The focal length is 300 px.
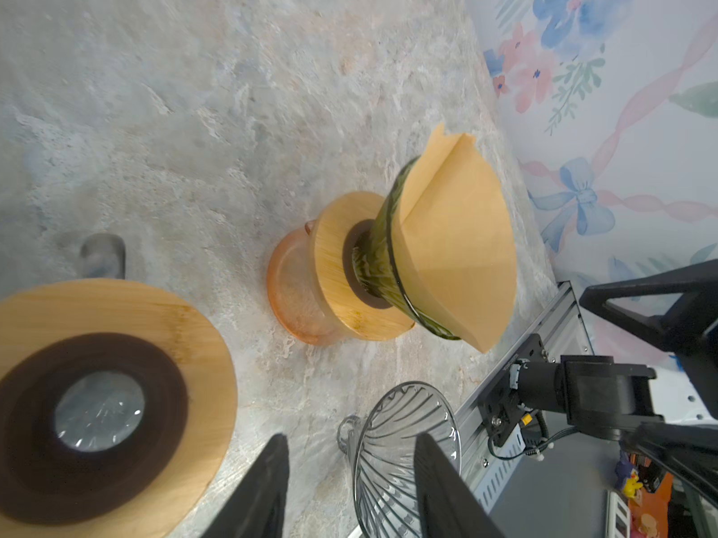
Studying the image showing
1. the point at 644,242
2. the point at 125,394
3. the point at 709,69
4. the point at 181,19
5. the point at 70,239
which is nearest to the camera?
the point at 125,394

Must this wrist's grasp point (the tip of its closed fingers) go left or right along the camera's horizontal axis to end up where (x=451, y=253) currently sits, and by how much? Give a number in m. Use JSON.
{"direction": "right", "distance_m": 0.050}

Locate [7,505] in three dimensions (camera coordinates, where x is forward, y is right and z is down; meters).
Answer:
(0.092, -0.111, 0.070)

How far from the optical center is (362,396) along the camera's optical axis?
30.3 centimetres

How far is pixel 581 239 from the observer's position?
0.621 metres

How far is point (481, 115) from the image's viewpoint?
0.555 meters

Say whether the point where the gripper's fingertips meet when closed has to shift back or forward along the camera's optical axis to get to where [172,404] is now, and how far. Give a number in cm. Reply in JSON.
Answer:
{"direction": "forward", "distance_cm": 3.0}

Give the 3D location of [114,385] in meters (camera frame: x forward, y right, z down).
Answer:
(0.119, -0.099, 0.044)

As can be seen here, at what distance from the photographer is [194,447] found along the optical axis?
0.124 meters

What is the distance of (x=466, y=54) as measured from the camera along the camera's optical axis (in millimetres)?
559

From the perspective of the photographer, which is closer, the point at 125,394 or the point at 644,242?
the point at 125,394

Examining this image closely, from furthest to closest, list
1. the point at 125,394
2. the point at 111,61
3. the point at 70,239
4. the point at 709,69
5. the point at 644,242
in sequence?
the point at 644,242, the point at 709,69, the point at 111,61, the point at 70,239, the point at 125,394

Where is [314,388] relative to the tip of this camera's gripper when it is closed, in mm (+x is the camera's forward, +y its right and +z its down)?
(182, -39, 50)

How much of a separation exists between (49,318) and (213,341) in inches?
2.21

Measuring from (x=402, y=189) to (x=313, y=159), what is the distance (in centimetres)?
21.0

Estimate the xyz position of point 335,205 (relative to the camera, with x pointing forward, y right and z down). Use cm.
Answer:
(20.1, -1.6, -3.9)

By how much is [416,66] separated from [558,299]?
1.602ft

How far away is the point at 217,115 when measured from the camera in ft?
0.875

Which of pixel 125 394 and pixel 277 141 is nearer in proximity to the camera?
pixel 125 394

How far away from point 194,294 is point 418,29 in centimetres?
49.8

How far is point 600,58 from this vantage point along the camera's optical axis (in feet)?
1.732

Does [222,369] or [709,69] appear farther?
[709,69]

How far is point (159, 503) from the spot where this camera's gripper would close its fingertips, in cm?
8.5

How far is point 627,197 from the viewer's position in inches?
21.73

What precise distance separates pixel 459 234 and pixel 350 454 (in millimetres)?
213

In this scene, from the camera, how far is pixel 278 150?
0.296 m

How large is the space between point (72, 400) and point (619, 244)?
2.516 ft
